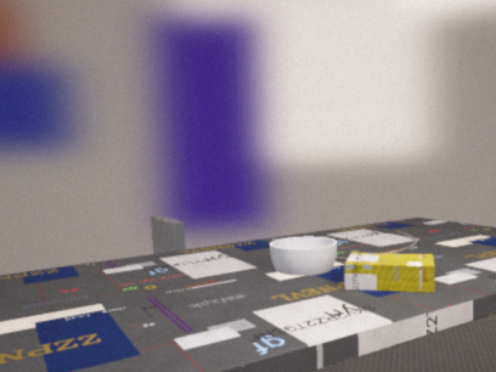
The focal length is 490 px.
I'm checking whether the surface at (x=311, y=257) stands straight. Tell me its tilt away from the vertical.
4°
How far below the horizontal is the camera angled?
4°
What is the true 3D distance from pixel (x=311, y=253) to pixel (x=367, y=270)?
11.1 cm
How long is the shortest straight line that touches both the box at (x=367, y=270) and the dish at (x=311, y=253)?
3.9 cm
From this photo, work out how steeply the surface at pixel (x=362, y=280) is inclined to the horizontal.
90°
